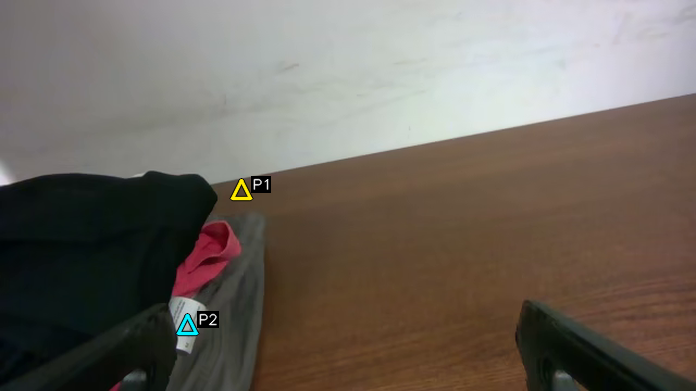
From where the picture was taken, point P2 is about 24 cm away.
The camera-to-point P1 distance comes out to 59 cm.
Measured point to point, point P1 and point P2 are 37 cm apart.
